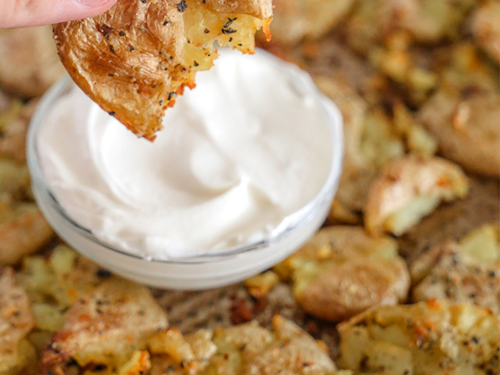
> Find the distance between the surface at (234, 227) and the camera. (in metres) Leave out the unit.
0.309
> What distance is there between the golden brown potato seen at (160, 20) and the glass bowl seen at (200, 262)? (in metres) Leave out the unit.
0.067
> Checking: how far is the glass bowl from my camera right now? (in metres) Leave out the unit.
0.302
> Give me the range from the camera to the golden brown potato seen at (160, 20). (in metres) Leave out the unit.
0.284
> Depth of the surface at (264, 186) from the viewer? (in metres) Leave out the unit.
0.315
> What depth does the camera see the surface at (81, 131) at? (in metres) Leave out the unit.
0.322
